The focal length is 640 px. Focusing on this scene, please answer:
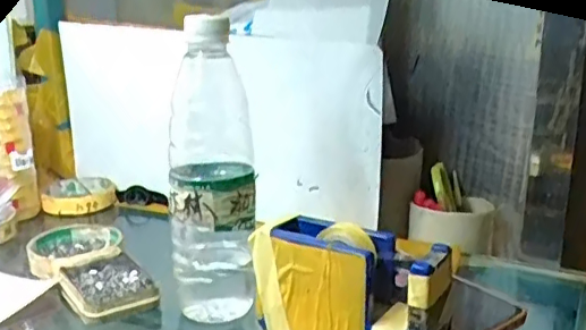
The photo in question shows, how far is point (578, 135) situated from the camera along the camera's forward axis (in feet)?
1.983

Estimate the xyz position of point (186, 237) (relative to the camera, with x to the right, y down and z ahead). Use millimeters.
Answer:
(-81, 55, 487)

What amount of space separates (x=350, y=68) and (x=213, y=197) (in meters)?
0.224

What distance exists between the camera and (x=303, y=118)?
0.655 meters

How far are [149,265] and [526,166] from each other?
1.504 feet

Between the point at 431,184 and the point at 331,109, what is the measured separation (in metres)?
0.130

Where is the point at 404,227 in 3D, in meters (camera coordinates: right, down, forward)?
(0.121, 0.068, 0.697)

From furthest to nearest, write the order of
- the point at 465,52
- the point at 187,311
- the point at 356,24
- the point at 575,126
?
the point at 465,52 → the point at 356,24 → the point at 575,126 → the point at 187,311

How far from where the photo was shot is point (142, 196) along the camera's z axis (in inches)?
31.27

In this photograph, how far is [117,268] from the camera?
578mm

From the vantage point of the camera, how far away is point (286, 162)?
2.232 ft

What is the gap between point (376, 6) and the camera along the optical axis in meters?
0.669

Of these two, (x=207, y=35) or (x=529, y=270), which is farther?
(x=529, y=270)

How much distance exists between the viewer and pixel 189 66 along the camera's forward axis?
47.2 centimetres

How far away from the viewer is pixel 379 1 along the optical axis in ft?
2.180

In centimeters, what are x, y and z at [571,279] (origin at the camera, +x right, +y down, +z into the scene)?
(24.7, 10.1, 56.6)

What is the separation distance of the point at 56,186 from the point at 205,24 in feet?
1.544

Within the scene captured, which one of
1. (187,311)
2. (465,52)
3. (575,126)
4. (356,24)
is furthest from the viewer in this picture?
(465,52)

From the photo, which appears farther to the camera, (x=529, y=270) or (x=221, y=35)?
(x=529, y=270)

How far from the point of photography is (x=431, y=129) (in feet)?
2.560

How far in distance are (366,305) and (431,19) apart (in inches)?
16.38

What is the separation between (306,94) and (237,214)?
0.210 m

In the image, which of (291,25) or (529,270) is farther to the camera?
(291,25)
